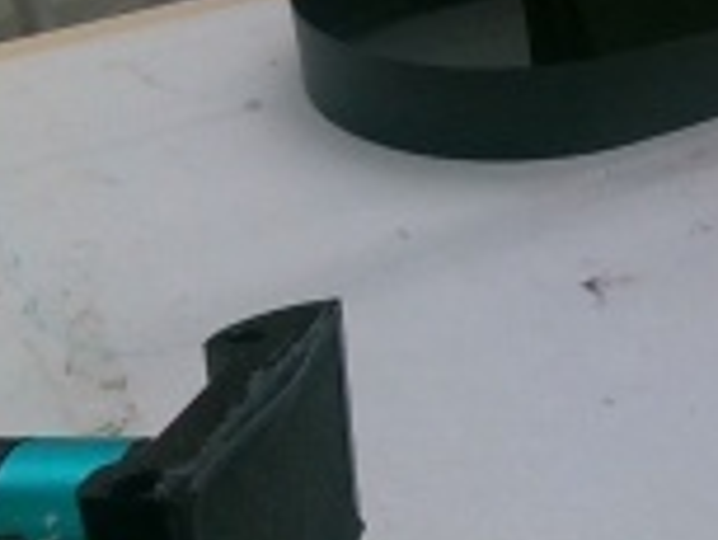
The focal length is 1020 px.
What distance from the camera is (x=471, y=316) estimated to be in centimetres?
25.2

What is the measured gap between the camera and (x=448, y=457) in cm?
21.3

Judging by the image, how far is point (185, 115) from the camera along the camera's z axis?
36.8cm

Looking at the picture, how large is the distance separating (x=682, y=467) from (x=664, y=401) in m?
0.020

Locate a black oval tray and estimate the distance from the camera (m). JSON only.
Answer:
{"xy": [659, 63], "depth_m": 0.300}

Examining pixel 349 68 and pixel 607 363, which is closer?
pixel 607 363

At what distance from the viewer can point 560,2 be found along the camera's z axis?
0.307 metres

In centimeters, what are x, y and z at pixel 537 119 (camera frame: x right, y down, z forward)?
(5.3, -4.5, 30.3)

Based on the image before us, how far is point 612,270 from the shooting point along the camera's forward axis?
260 mm

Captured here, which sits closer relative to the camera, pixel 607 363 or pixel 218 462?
pixel 218 462

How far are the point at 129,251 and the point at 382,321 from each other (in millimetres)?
81

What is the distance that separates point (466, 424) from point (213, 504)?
0.493 ft

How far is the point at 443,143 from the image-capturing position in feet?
1.037

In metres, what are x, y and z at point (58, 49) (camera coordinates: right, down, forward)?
(-0.109, -0.082, 0.429)

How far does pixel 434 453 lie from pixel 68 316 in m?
0.109

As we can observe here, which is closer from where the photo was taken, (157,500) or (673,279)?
(157,500)

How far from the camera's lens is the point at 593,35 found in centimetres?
31.0

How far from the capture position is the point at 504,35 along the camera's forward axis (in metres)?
0.395
